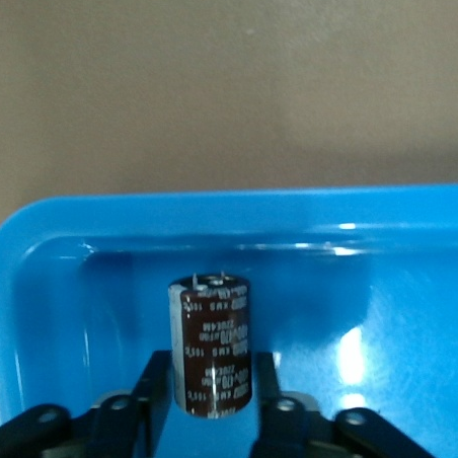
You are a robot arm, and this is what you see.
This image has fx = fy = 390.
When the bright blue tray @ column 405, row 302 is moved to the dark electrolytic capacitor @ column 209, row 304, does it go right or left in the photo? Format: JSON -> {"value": "left"}
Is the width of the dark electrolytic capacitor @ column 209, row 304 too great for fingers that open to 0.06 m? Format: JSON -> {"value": false}
